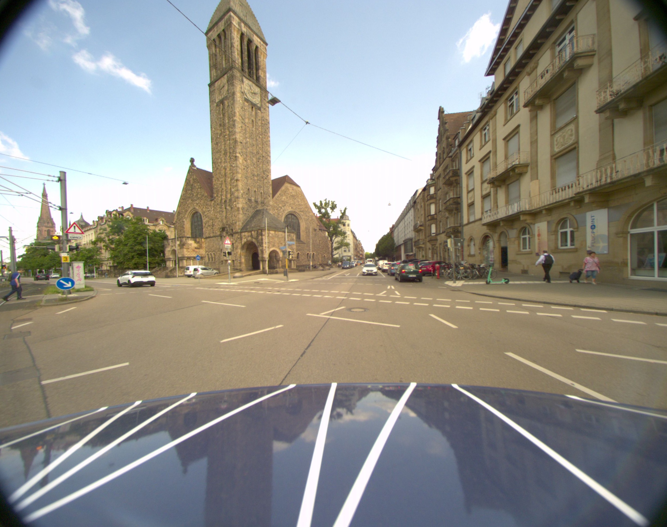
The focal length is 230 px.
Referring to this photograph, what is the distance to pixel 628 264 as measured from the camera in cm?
1069

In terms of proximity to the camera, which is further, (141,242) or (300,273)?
(141,242)

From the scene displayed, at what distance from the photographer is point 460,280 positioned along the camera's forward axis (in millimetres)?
17723

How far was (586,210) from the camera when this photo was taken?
12.5 meters

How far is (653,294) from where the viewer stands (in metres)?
9.46

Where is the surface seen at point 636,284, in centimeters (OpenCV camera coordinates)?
(1338, 82, 1039)

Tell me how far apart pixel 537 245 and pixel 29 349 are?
23.7m

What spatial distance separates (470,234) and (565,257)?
13667 millimetres

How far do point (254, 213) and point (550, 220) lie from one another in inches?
1449

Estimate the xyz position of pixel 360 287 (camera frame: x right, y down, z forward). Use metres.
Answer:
(1.85, 1.54, 17.01)

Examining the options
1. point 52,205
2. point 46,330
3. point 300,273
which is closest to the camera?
point 46,330

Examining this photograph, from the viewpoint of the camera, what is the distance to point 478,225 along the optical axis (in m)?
25.0

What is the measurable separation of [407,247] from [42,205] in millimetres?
66075

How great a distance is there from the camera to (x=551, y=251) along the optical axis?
591 inches

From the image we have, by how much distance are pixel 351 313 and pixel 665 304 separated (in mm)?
10778

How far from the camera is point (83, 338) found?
19.1 feet

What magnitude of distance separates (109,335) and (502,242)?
84.9ft

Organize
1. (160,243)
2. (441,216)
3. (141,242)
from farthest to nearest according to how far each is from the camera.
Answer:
(160,243) > (141,242) > (441,216)

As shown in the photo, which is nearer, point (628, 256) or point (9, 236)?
point (628, 256)

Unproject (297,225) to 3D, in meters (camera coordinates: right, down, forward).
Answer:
(-8.13, -8.88, 51.58)

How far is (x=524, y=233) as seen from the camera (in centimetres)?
1797

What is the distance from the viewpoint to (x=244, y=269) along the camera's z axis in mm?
37340

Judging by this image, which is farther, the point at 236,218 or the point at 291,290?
the point at 236,218
